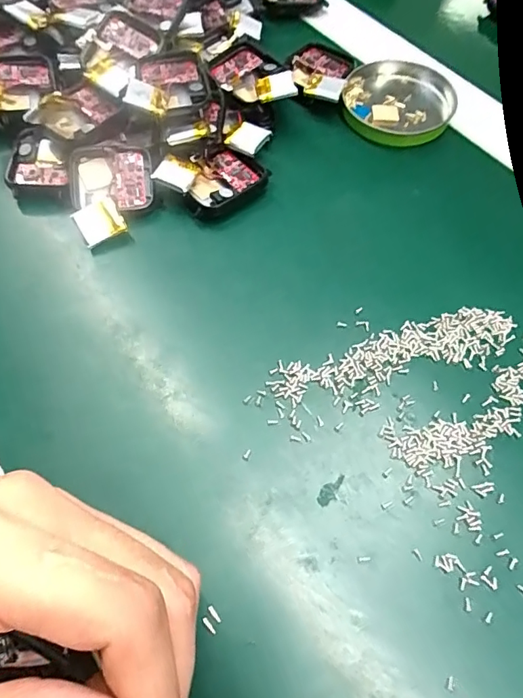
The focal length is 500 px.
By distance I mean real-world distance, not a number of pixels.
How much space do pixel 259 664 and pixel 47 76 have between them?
313 millimetres

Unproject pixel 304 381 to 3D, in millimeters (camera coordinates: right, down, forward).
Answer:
(19, 14, 220)

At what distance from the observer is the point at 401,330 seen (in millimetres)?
231

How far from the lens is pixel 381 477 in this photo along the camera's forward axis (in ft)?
0.658

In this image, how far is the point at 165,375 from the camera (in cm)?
22.4

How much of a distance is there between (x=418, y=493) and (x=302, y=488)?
4.6 centimetres

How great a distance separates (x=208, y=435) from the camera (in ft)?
0.688

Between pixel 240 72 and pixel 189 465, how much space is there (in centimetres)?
22.5

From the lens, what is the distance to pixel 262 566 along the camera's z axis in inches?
7.27

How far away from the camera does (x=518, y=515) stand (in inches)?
7.64

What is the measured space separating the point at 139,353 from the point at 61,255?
0.236 feet

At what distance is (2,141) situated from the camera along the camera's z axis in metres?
0.285

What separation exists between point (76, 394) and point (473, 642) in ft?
0.588

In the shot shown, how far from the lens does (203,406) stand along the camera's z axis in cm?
21.7

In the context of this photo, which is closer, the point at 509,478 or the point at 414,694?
the point at 414,694

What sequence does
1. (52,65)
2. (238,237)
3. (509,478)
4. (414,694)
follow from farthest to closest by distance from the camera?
(52,65) > (238,237) > (509,478) > (414,694)

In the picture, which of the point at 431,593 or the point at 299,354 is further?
the point at 299,354

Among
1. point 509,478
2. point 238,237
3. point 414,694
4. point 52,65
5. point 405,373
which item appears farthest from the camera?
point 52,65

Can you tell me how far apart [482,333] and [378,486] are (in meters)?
0.089

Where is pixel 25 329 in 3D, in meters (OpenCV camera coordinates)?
(-0.110, -0.009, 0.236)

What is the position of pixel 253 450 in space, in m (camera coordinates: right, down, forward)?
(-0.003, 0.042, 0.206)

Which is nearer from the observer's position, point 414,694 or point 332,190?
point 414,694

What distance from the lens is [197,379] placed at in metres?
0.224
